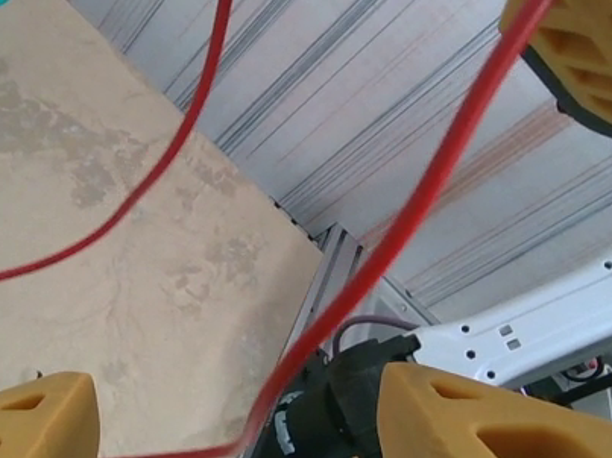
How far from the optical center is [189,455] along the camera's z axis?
46.1 centimetres

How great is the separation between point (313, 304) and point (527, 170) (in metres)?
0.287

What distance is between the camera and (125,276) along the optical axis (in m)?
0.502

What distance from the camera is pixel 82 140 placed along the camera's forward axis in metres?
0.548

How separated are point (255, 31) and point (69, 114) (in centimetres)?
25.0

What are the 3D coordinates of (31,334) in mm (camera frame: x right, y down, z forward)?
(-198, 77, 414)

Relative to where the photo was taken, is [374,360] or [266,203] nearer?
[374,360]

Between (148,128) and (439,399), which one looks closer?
(439,399)

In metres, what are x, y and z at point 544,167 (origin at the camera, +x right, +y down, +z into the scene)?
(0.265, -0.071, 0.697)

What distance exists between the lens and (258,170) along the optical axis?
0.781 meters

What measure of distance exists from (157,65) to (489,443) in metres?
0.732

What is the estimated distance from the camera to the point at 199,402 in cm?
49.3

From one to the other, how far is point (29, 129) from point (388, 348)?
0.361 m

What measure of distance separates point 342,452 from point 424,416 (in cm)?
44.1

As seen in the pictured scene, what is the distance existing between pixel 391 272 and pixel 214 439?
39.5cm

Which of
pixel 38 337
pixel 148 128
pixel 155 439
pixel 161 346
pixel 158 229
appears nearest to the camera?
pixel 38 337

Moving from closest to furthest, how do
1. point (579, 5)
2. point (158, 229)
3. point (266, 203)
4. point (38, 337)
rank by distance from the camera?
point (579, 5), point (38, 337), point (158, 229), point (266, 203)

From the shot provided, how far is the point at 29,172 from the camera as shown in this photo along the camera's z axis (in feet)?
1.588

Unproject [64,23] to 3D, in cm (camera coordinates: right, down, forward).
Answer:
(-26.9, -23.0, 61.7)

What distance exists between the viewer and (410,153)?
72.3 cm

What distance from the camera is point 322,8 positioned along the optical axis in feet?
2.145

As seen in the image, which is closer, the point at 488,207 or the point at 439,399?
the point at 439,399

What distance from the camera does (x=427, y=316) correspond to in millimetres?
825
